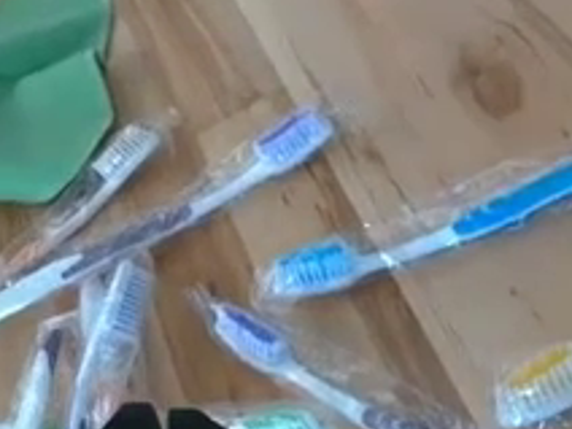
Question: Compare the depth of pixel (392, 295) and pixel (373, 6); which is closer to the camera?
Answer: Pixel (392, 295) is closer.

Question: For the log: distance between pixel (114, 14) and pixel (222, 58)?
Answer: My estimate is 8.4 centimeters.

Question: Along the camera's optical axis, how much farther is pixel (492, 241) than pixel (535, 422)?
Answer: Approximately 4.2 centimeters.

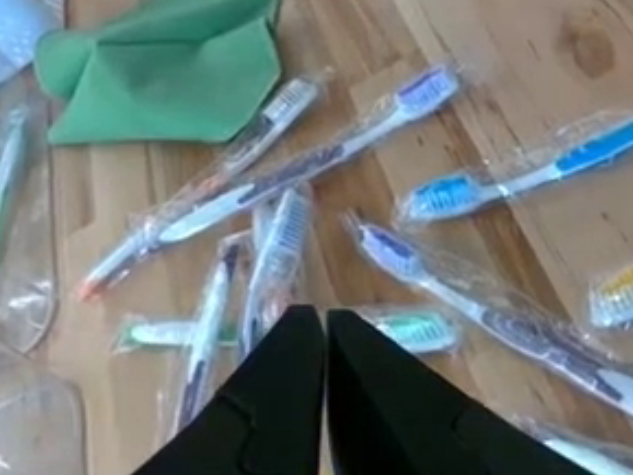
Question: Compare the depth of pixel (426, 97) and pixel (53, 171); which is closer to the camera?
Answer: Pixel (426, 97) is closer.

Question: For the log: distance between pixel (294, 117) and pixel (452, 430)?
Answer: My estimate is 33.1 centimeters.

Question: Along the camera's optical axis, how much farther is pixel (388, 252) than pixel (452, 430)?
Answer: Approximately 24.5 centimeters.

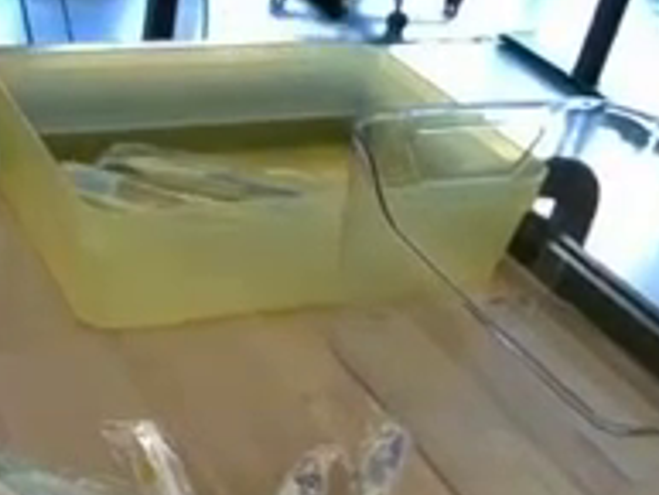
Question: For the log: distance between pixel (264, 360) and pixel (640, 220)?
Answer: My estimate is 235.7 centimeters.

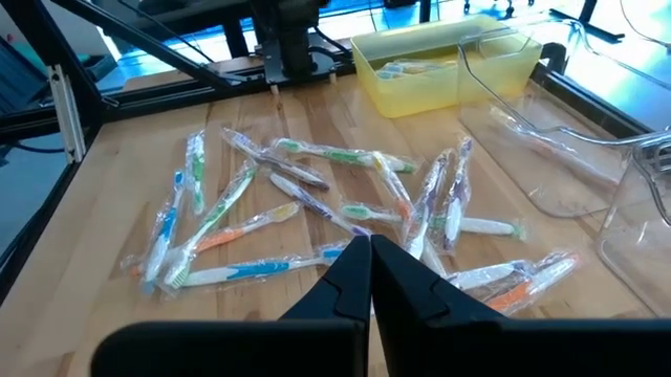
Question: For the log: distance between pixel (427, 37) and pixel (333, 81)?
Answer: My estimate is 19.4 centimeters.

